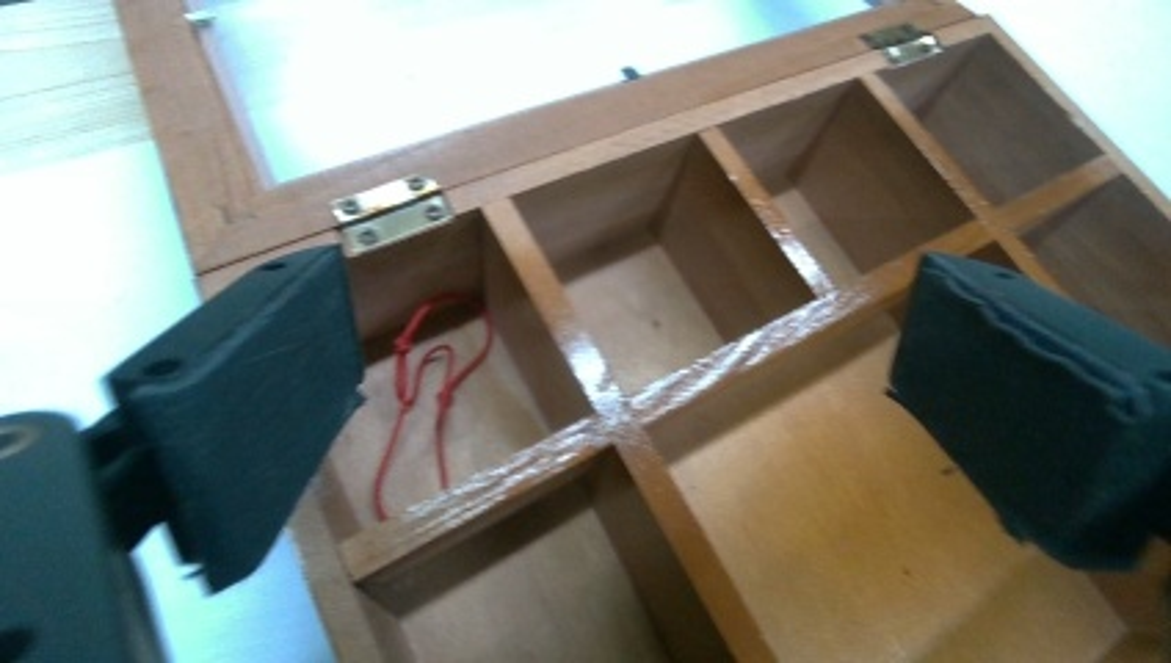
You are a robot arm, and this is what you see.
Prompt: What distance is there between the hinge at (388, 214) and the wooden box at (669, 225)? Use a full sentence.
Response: The distance of the hinge at (388, 214) from the wooden box at (669, 225) is about 93 mm.

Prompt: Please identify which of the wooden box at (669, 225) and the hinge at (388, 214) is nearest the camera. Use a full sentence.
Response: Of the wooden box at (669, 225) and the hinge at (388, 214), the camera is closer to the hinge.

